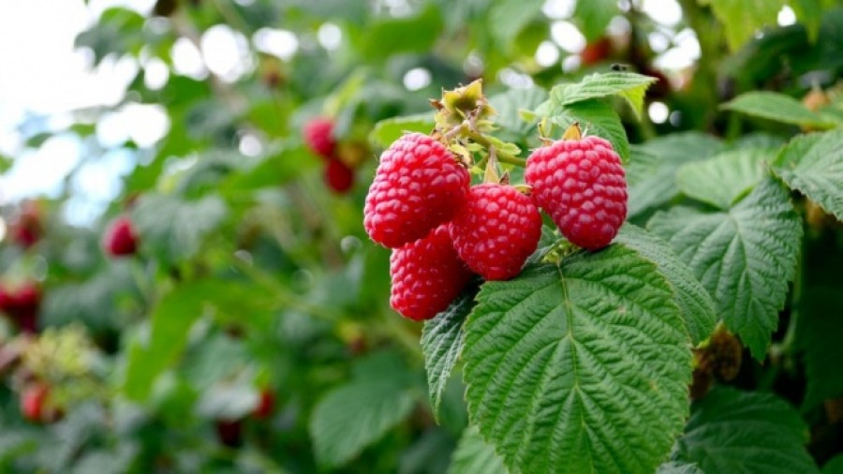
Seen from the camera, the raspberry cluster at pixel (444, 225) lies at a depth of 0.262 meters.
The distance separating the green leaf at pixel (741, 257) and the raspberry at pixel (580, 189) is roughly 0.055 meters.
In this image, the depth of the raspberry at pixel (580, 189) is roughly 0.240 meters.
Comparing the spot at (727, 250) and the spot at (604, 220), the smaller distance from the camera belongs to the spot at (604, 220).
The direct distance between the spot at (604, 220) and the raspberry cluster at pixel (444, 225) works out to 0.039 meters.
